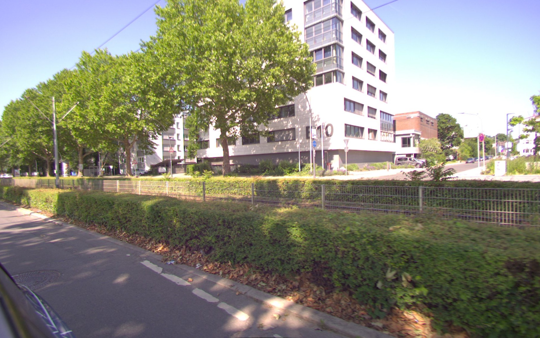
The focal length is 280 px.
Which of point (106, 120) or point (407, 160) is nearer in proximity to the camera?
point (106, 120)

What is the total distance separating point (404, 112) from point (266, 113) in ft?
162

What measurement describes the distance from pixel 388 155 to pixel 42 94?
2564 inches

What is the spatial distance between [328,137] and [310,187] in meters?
25.9

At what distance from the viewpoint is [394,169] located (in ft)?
129

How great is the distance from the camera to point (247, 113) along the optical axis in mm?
33367

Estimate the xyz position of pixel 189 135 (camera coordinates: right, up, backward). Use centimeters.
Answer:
(-2015, 825, -7395)

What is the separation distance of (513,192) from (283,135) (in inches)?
1352

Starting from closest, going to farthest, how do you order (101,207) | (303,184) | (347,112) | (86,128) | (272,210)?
1. (101,207)
2. (272,210)
3. (303,184)
4. (347,112)
5. (86,128)

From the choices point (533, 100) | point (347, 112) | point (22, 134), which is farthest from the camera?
point (22, 134)

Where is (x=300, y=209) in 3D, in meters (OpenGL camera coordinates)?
(1.00, -1.16, -8.14)

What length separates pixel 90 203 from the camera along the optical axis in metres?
7.15

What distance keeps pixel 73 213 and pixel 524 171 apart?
25642mm

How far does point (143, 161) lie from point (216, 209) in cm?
6363

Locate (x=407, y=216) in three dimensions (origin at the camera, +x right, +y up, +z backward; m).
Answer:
(3.73, -1.24, -7.40)

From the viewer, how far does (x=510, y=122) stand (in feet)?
87.1

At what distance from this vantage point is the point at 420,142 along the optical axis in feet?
193

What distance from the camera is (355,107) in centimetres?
3940

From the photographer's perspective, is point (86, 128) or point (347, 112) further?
point (86, 128)

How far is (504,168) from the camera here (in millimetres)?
19151

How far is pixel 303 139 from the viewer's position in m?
38.4

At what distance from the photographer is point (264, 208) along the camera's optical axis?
948 centimetres

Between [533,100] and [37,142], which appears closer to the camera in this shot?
[533,100]
